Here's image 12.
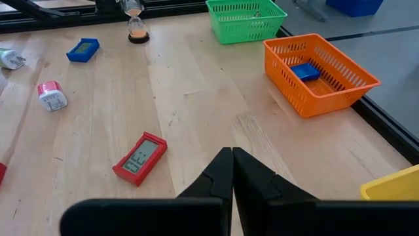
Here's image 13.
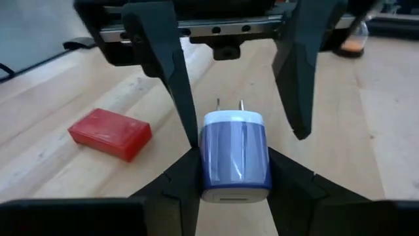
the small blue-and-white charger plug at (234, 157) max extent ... 4.1 cm
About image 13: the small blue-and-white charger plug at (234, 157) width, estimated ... 2.9 cm
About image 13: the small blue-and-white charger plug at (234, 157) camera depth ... 8.4 cm
